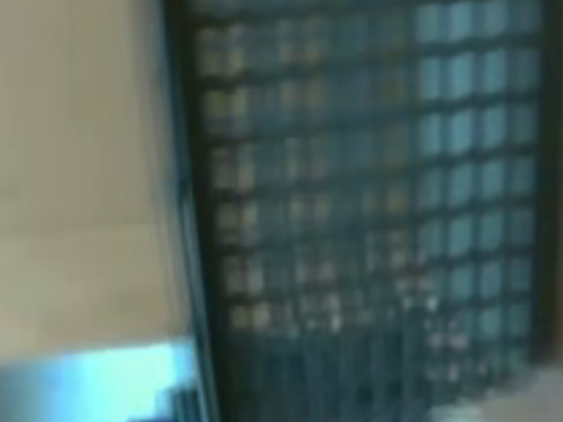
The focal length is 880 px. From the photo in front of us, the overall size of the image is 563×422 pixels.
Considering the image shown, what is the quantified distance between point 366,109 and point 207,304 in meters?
0.15

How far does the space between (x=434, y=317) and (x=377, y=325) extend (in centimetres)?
4.2

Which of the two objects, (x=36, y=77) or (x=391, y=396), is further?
(x=36, y=77)

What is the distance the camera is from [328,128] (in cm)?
54.0

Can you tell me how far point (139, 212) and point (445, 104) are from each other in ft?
1.41

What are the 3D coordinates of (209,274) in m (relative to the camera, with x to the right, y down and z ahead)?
(-0.045, 0.038, 0.536)

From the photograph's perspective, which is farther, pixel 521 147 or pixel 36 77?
pixel 36 77

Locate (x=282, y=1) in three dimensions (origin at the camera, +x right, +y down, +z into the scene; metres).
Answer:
(0.000, -0.122, 0.510)

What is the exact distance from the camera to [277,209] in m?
0.54

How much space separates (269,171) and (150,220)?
1.297 ft

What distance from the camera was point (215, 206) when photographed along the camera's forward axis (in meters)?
0.53

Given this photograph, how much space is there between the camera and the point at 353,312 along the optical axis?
0.58m

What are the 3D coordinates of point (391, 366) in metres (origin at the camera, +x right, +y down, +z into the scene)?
(0.074, 0.106, 0.607)

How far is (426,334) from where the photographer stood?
1.998ft

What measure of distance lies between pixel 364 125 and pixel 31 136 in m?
0.43

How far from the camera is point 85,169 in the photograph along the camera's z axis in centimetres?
88.0

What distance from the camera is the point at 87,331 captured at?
0.91 m

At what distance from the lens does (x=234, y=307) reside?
0.55 metres

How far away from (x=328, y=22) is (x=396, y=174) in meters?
0.11

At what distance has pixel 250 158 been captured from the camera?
0.53m
